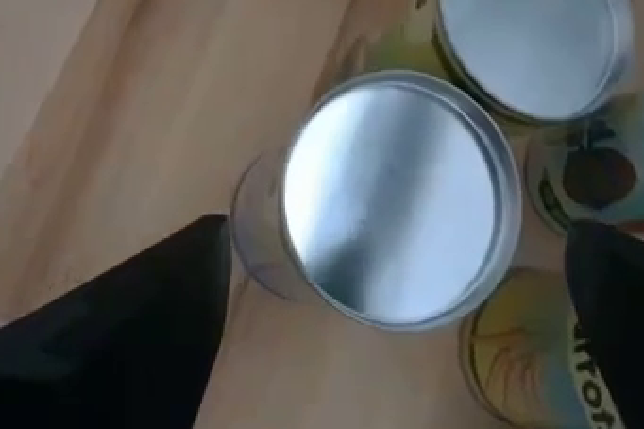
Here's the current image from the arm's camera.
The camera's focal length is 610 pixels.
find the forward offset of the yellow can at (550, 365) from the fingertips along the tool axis about 2.9 inches
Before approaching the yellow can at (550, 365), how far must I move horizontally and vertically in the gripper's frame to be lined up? right: 2.2 inches, down: 3.4 inches
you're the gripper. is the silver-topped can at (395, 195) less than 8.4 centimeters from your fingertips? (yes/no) yes
